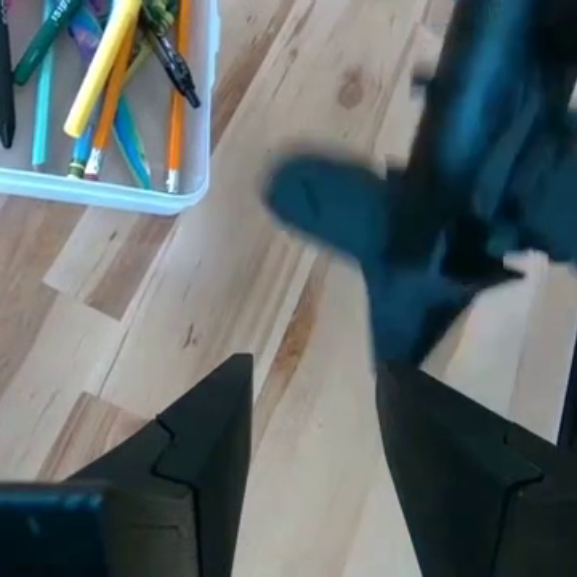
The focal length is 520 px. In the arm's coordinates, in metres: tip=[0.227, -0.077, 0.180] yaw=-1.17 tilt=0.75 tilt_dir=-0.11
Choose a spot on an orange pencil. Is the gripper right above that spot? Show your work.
Orange pencil: pixel (175, 137)
Spot straight below the gripper: (150, 422)
Gap right in the image: about 0.001 m
Gap up in the image: about 0.160 m
Image right, in the arm's axes = (cos(yaw), sin(yaw)) = (cos(-1.17), sin(-1.17)) = (0.390, -0.921)
Image up, in the arm's axes = (-sin(yaw), cos(yaw)) = (0.921, 0.390)
Move = gap right * image right + gap up * image up = 0.001 * (0.390, -0.921) + 0.160 * (0.921, 0.390) = (0.148, 0.061) m
Target = tip + move = (0.227, -0.077) + (0.148, 0.061) = (0.375, -0.016) m
Distance to move = sqrt(0.148^2 + 0.061^2) = 0.160 m
Lined up (within 0.02 m)? 0.160 >= 0.02, so no
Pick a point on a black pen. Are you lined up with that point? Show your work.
Black pen: pixel (0, 72)
Spot straight below the gripper: (150, 422)
Gap right in the image: about -0.092 m
Gap up in the image: about 0.173 m
Image right, in the arm's axes = (cos(yaw), sin(yaw)) = (cos(-1.17), sin(-1.17)) = (0.390, -0.921)
Image up, in the arm's axes = (-sin(yaw), cos(yaw)) = (0.921, 0.390)
Move = gap right * image right + gap up * image up = -0.092 * (0.390, -0.921) + 0.173 * (0.921, 0.390) = (0.123, 0.152) m
Target = tip + move = (0.227, -0.077) + (0.123, 0.152) = (0.350, 0.075) m
Distance to move = sqrt(0.123^2 + 0.152^2) = 0.196 m
Lined up (within 0.02 m)? 0.196 >= 0.02, so no
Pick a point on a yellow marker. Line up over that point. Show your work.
Yellow marker: pixel (106, 72)
Spot straight below the gripper: (150, 422)
Gap right in the image: about -0.042 m
Gap up in the image: about 0.174 m
Image right, in the arm's axes = (cos(yaw), sin(yaw)) = (cos(-1.17), sin(-1.17)) = (0.390, -0.921)
Image up, in the arm's axes = (-sin(yaw), cos(yaw)) = (0.921, 0.390)
Move = gap right * image right + gap up * image up = -0.042 * (0.390, -0.921) + 0.174 * (0.921, 0.390) = (0.144, 0.107) m
Target = tip + move = (0.227, -0.077) + (0.144, 0.107) = (0.371, 0.030) m
Distance to move = sqrt(0.144^2 + 0.107^2) = 0.179 m
Lined up to begin with (within 0.02 m)? 0.179 >= 0.02, so no
